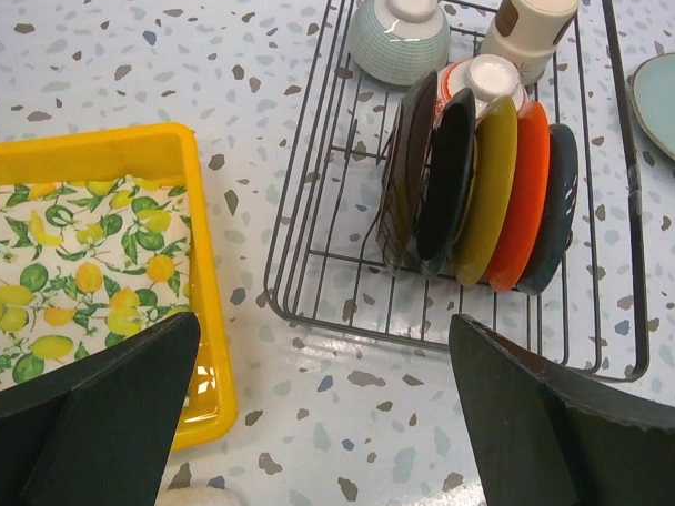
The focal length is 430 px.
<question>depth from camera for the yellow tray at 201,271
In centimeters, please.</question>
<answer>31.1</answer>
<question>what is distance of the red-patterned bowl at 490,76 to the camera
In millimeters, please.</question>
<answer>383</answer>
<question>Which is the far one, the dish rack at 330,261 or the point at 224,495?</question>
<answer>dish rack at 330,261</answer>
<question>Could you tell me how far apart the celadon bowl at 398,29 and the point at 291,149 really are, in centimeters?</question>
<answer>15.3</answer>
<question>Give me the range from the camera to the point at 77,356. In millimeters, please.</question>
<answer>309</answer>
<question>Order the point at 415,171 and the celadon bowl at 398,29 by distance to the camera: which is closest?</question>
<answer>point at 415,171</answer>
